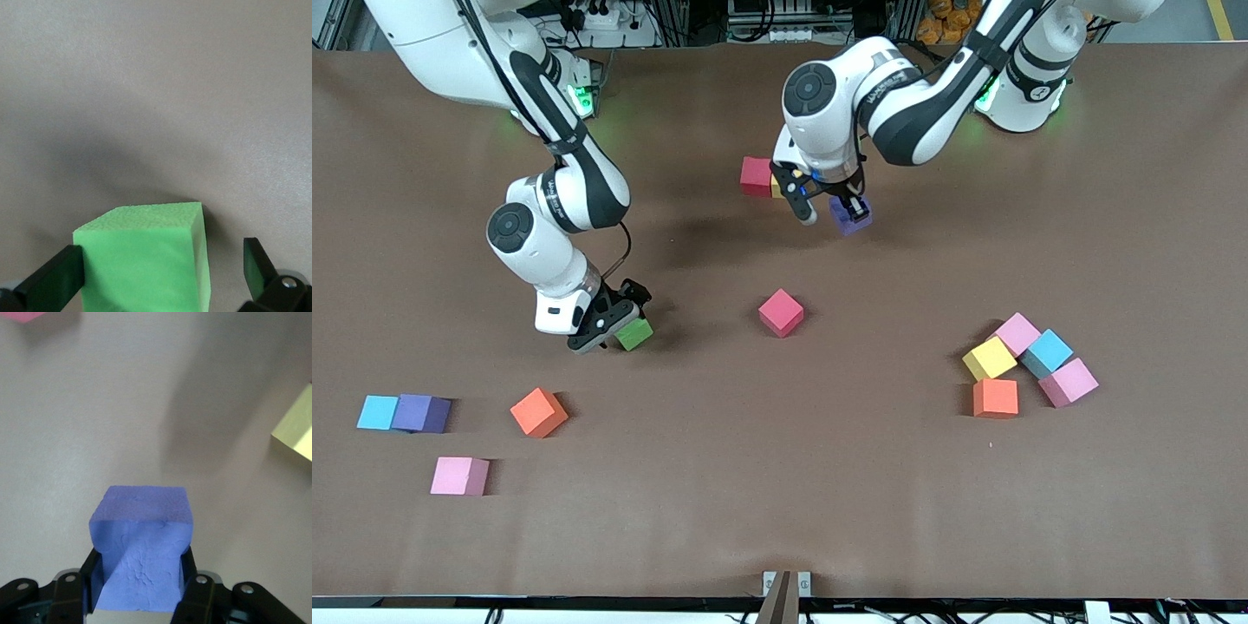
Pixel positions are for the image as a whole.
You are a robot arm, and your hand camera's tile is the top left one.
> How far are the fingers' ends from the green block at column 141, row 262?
33 millimeters
